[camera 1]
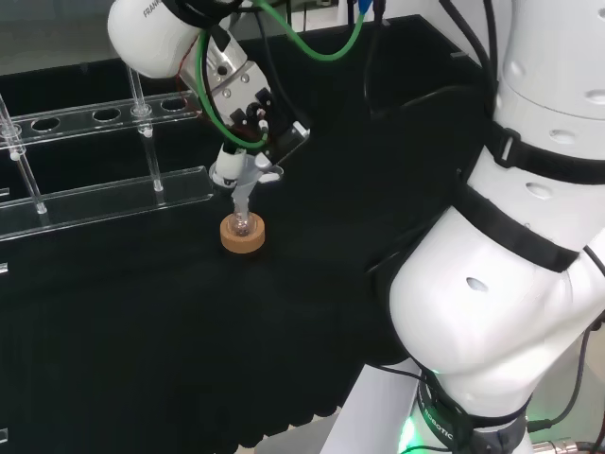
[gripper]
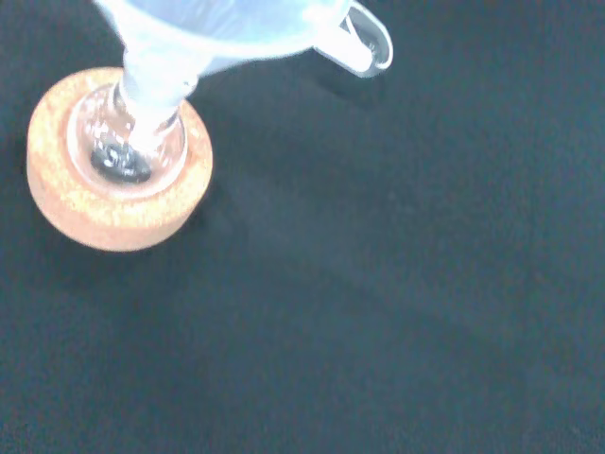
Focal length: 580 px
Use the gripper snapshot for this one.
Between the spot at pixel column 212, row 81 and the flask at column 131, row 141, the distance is 9.8 centimetres.
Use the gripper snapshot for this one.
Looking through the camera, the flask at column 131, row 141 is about 24.1 centimetres away.
